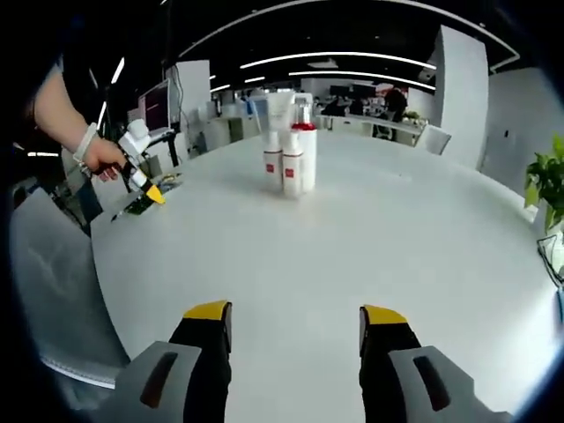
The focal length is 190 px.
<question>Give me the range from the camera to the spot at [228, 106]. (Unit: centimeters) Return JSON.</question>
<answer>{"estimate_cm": 278.2}</answer>
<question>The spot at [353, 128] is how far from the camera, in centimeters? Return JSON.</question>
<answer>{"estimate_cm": 201.1}</answer>
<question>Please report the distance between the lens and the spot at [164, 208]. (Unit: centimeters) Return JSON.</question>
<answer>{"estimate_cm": 32.1}</answer>
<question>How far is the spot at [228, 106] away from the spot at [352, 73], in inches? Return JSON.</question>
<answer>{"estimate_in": 159.6}</answer>
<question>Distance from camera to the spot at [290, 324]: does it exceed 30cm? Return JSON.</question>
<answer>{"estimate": false}</answer>
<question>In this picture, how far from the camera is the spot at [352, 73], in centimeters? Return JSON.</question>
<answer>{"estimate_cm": 416.5}</answer>
